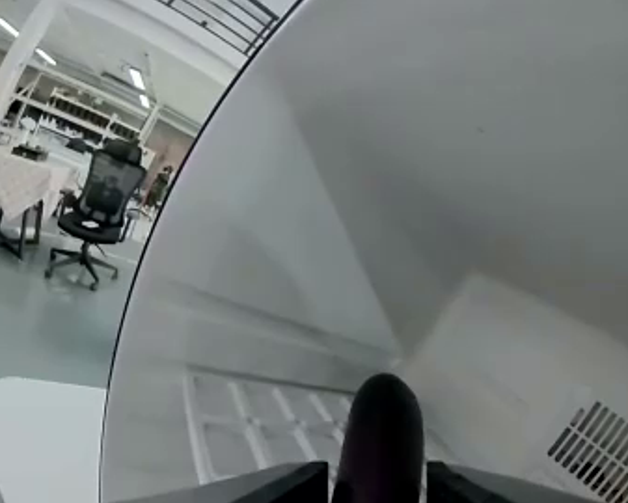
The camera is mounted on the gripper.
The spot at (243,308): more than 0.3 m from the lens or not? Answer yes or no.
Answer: No
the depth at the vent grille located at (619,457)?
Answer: 6.8 cm
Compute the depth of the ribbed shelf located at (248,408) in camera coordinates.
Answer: 13.4 cm
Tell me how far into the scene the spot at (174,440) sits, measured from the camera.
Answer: 15.1 cm
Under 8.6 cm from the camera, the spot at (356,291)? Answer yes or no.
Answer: No
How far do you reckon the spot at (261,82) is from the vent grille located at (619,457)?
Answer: 26.3 cm
